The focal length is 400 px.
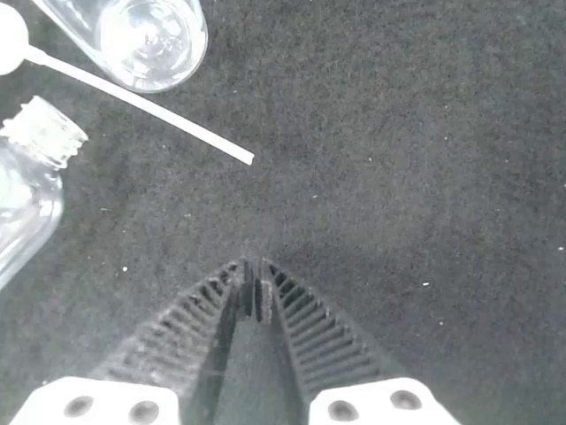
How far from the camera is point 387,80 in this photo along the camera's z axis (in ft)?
0.47

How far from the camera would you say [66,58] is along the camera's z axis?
0.14 m

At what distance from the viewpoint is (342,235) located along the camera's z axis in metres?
0.14

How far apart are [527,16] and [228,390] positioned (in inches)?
6.70

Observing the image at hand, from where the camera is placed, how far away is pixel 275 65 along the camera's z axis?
14.4cm

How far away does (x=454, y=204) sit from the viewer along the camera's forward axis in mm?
140

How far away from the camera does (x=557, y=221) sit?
13.9cm

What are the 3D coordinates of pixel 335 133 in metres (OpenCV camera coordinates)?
(0.021, -0.027, 0.142)

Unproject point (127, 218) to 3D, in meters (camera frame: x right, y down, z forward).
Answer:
(-0.052, 0.003, 0.141)

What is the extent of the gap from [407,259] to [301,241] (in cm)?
3.7

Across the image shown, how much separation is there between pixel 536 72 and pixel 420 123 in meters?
0.05

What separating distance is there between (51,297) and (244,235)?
7.0 cm

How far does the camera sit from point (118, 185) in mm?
141

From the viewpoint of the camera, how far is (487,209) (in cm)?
14.0

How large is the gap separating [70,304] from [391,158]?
12.3cm

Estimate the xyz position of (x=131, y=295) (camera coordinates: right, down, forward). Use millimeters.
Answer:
(-50, 30, 139)

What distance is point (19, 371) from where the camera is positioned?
0.14 metres

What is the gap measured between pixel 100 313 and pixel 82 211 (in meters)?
0.04
